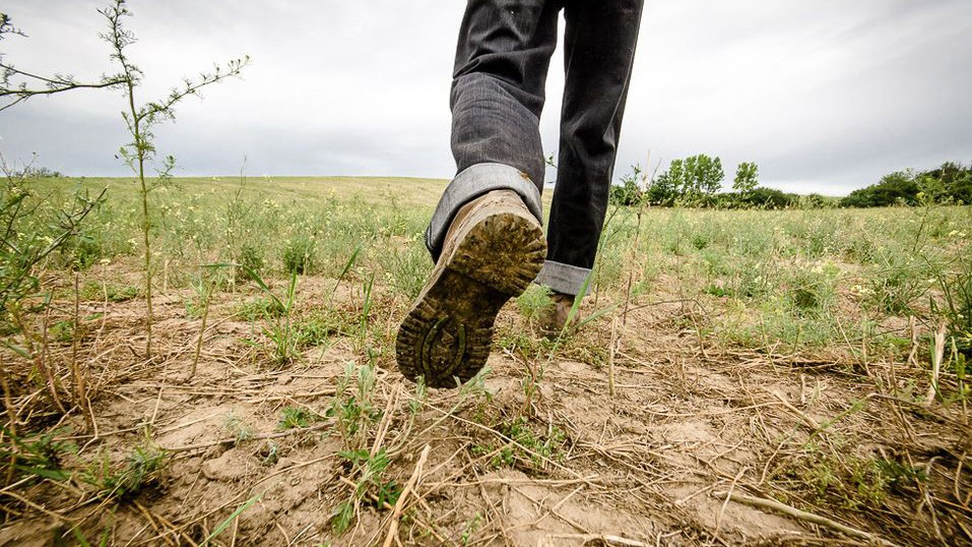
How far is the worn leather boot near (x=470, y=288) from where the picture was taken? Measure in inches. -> 23.2 inches.
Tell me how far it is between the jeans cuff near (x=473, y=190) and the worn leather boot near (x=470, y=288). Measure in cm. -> 13.9 centimeters.
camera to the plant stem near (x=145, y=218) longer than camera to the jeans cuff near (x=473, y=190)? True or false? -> True.
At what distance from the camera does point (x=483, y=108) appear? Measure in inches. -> 26.9 inches.
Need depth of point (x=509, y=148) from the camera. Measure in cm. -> 67.7 centimeters.
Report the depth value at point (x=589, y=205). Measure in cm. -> 101.4 centimeters.
